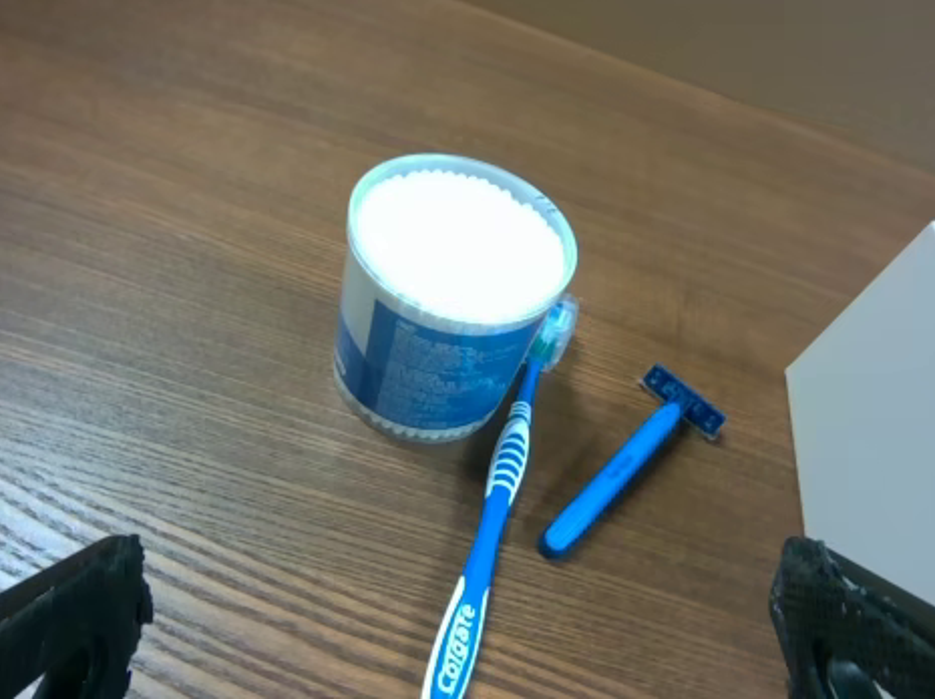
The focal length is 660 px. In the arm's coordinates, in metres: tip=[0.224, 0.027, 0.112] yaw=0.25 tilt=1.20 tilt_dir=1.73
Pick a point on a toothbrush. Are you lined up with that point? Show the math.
Toothbrush: pixel (455, 649)
Where the gripper would land if lowered vertically: below the image
Gap right in the image: about 0.030 m
Gap up in the image: about 0.028 m
Image right, in the arm's axes = (cos(yaw), sin(yaw)) = (cos(0.25), sin(0.25)) = (0.969, 0.247)
Image up, in the arm's axes = (-sin(yaw), cos(yaw)) = (-0.247, 0.969)
Move = gap right * image right + gap up * image up = 0.030 * (0.969, 0.247) + 0.028 * (-0.247, 0.969) = (0.022, 0.035) m
Goal = tip + move = (0.224, 0.027) + (0.022, 0.035) = (0.246, 0.062) m
Length of the move = sqrt(0.022^2 + 0.035^2) = 0.041 m
Lined up (within 0.02 m)? 0.041 >= 0.02, so no
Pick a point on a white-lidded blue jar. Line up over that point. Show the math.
White-lidded blue jar: pixel (425, 360)
Where the gripper would land if lowered vertically: below the image
Gap right in the image: about 0.006 m
Gap up in the image: about 0.105 m
Image right, in the arm's axes = (cos(yaw), sin(yaw)) = (cos(0.25), sin(0.25)) = (0.969, 0.247)
Image up, in the arm's axes = (-sin(yaw), cos(yaw)) = (-0.247, 0.969)
Move = gap right * image right + gap up * image up = 0.006 * (0.969, 0.247) + 0.105 * (-0.247, 0.969) = (-0.020, 0.103) m
Goal = tip + move = (0.224, 0.027) + (-0.020, 0.103) = (0.204, 0.130) m
Length of the move = sqrt((-0.020)^2 + 0.103^2) = 0.105 m
Already lined up (within 0.02 m)? 0.105 >= 0.02, so no
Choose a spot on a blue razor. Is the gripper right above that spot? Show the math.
Blue razor: pixel (688, 406)
Where the gripper would land if lowered vertically: below the image
Gap right in the image: about 0.136 m
Gap up in the image: about 0.139 m
Image right, in the arm's axes = (cos(yaw), sin(yaw)) = (cos(0.25), sin(0.25)) = (0.969, 0.247)
Image up, in the arm's axes = (-sin(yaw), cos(yaw)) = (-0.247, 0.969)
Move = gap right * image right + gap up * image up = 0.136 * (0.969, 0.247) + 0.139 * (-0.247, 0.969) = (0.097, 0.168) m
Goal = tip + move = (0.224, 0.027) + (0.097, 0.168) = (0.321, 0.195) m
Length of the move = sqrt(0.097^2 + 0.168^2) = 0.194 m
Lined up (within 0.02 m)? 0.194 >= 0.02, so no
